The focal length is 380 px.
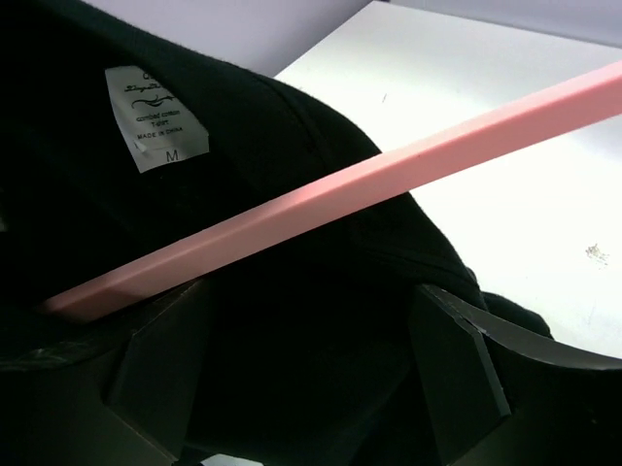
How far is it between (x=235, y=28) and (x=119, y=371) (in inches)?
22.77

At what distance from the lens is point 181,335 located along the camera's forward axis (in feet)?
0.373

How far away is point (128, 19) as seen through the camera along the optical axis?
46.0cm

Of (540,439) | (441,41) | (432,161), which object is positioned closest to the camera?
(540,439)

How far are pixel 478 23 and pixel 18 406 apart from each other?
0.633 m

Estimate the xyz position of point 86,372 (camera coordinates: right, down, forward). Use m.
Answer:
(-0.039, 0.025, 0.067)

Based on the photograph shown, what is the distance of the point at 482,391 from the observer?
0.082 metres

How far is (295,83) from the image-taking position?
56.8cm

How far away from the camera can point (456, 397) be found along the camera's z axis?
0.320 ft

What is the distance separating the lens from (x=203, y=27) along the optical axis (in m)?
0.521

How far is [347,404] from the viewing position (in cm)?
15.4

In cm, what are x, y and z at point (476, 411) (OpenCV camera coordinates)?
(3.8, 4.0, 8.5)

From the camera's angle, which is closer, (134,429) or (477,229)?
(134,429)

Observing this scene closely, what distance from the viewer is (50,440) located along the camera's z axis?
0.197 feet

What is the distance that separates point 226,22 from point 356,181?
1.741 ft

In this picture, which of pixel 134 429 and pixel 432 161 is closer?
pixel 134 429

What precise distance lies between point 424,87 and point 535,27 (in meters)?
0.180
